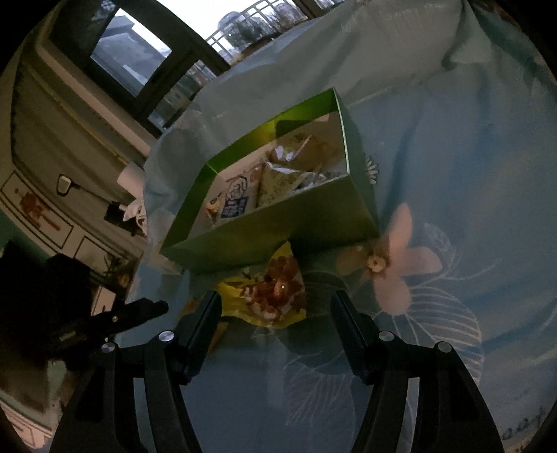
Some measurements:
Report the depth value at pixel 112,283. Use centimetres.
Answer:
Its depth is about 185.6 centimetres.
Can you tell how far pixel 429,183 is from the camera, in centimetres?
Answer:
That's 14.8 centimetres.
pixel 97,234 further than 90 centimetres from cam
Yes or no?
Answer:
yes
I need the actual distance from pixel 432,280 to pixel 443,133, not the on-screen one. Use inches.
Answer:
Just about 6.5 inches.
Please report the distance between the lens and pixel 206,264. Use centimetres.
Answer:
That's 25.6 centimetres.
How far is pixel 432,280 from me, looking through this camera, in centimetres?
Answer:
11.3 centimetres from the camera.
